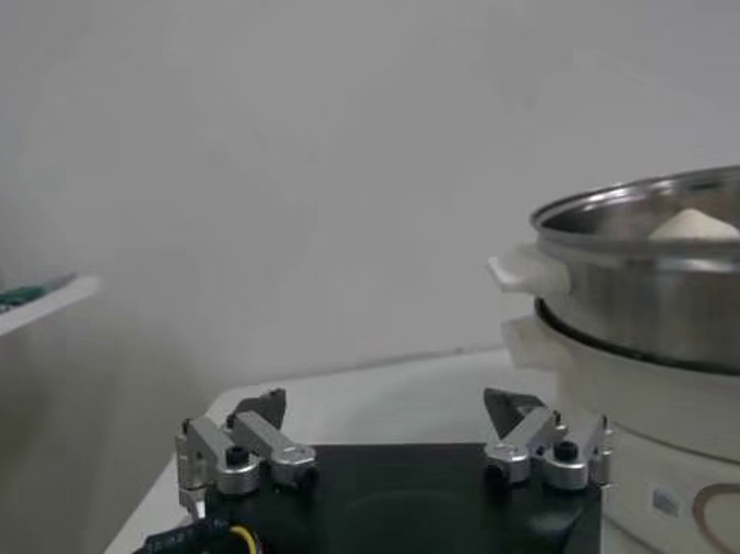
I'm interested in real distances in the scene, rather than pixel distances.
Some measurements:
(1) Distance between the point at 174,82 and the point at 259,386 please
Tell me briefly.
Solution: Roughly 44.0 cm.
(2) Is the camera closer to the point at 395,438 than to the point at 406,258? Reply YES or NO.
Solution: YES.
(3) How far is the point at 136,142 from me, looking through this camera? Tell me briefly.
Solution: It's about 67.6 cm away.
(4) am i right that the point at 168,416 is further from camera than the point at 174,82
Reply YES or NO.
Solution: YES.
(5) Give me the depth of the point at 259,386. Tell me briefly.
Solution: Depth: 73.0 cm.
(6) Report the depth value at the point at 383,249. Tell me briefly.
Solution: Its depth is about 68.6 cm.
